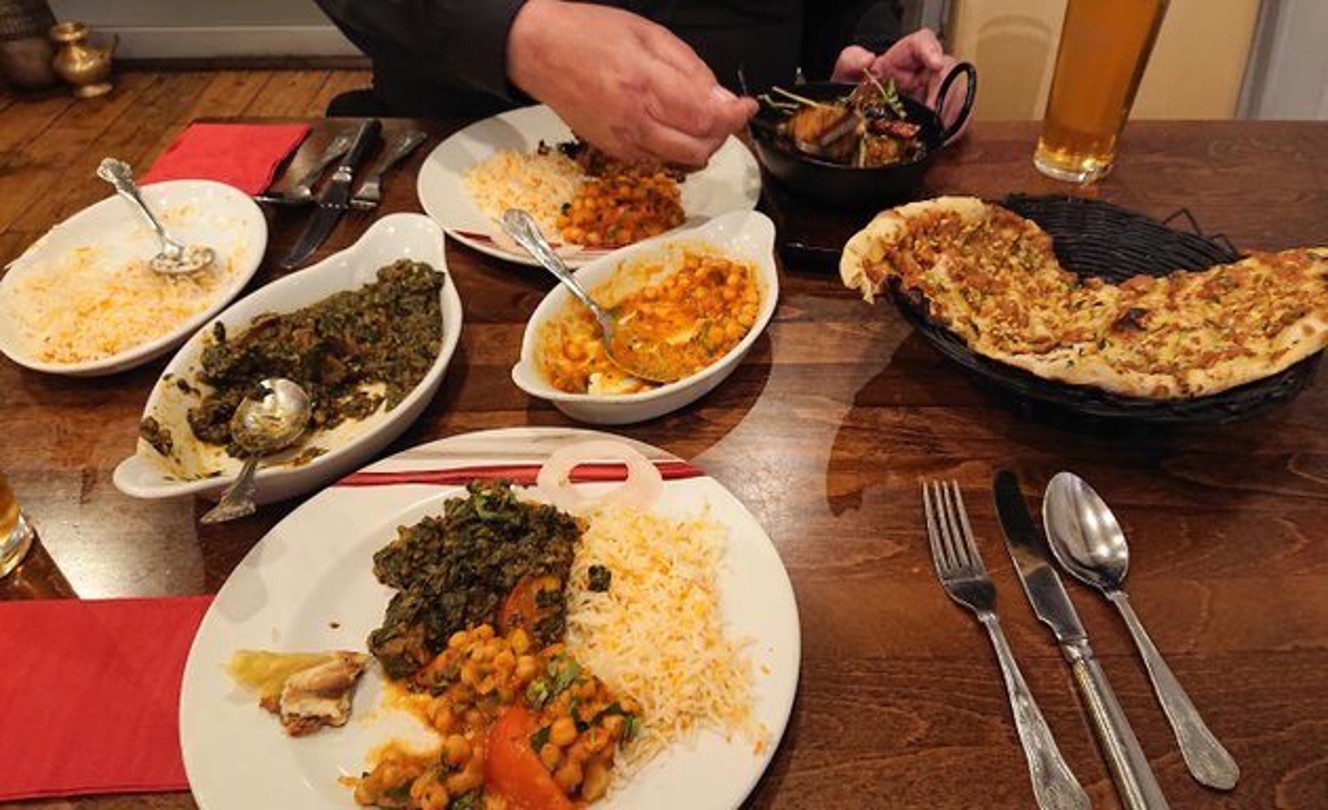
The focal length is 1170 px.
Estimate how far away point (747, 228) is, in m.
0.784
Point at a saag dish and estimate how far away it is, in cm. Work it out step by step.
Position in the image: (329, 353)
Edge pixels: (188, 414), (441, 313)
Apparent span = √((441 - 188)² + (414 - 313)²) = 272 px
Real span ≈ 16.4 cm
Distance = focal length · real span / apparent span = 1170 · 16.4 / 272 = 70.5 cm
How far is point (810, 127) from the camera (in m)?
0.829
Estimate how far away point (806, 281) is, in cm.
80.8
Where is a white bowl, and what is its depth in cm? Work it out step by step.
Position in the image: (317, 446)
Edge pixels: (135, 496), (439, 256)
Apparent span = √((439 - 135)² + (496 - 256)²) = 387 px
Real span ≈ 21.6 cm
Distance = focal length · real span / apparent span = 1170 · 21.6 / 387 = 65.3 cm
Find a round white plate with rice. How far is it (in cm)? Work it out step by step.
Position in the image: (551, 182)
Edge pixels: (416, 182), (757, 182)
Apparent span = 757 - 416 = 341 px
Real span ≈ 25.9 cm
Distance = focal length · real span / apparent span = 1170 · 25.9 / 341 = 88.9 cm
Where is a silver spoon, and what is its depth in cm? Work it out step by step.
Position in the image: (1105, 574)
Edge pixels: (1055, 477), (1223, 789)
Apparent span = √((1223 - 1055)² + (789 - 477)²) = 354 px
Real span ≈ 18.2 cm
Distance = focal length · real span / apparent span = 1170 · 18.2 / 354 = 60.2 cm
